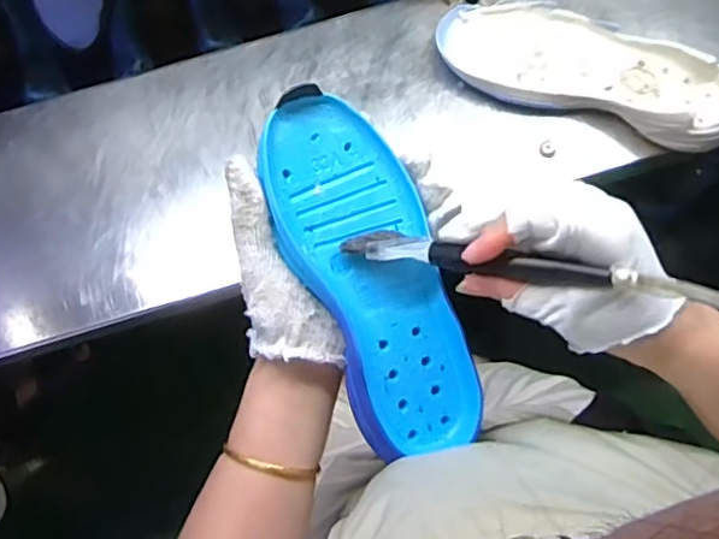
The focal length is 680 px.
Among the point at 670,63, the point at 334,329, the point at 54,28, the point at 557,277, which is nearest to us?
the point at 557,277

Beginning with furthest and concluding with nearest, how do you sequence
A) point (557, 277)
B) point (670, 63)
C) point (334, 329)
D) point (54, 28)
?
point (54, 28)
point (670, 63)
point (334, 329)
point (557, 277)

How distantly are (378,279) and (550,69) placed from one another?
1.160 feet

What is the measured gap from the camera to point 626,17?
680 millimetres

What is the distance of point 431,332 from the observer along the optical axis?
1.378 ft

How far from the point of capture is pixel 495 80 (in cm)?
64.9

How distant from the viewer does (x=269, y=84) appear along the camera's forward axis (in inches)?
26.81

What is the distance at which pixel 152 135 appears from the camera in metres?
0.67

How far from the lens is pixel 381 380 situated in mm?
410

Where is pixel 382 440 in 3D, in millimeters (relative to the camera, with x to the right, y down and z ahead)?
(13, 100, 399)

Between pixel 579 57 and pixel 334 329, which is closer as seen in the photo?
pixel 334 329

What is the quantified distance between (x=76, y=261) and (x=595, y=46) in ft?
1.75

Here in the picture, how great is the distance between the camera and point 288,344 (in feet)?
1.33

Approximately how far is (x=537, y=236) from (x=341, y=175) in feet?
0.43

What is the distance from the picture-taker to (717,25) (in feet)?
2.25

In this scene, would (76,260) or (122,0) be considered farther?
(122,0)

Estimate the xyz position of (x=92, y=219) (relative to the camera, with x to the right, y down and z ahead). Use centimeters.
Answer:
(-25.5, -4.8, 65.8)

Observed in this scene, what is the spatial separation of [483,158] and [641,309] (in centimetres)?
33.8

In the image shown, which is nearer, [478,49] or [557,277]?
[557,277]

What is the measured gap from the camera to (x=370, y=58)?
0.68 metres

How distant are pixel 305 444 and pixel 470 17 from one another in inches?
17.99

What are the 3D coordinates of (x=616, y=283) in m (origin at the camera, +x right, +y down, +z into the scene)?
(0.125, 0.007, 0.331)
